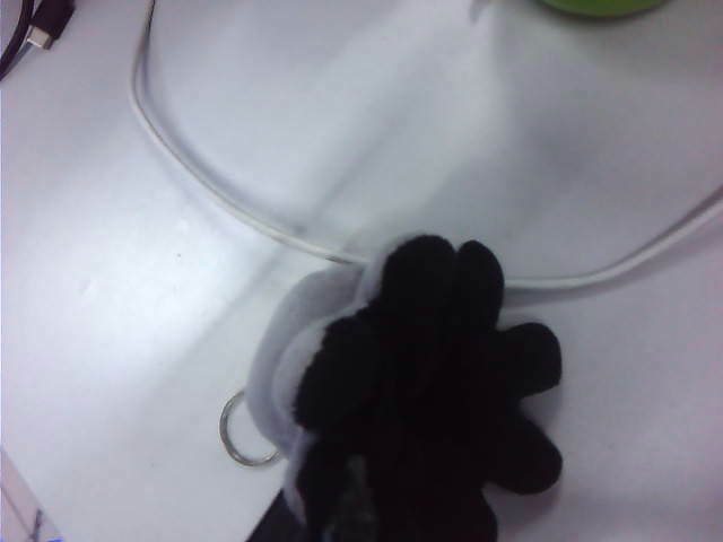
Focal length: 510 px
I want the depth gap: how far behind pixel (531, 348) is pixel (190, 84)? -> 6.4 centimeters
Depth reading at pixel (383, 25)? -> 18.5 centimeters
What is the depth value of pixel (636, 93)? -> 15.6 centimeters
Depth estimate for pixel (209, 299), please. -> 18.2 centimeters
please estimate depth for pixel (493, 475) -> 13.8 centimeters
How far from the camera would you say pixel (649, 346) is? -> 14.2 centimeters
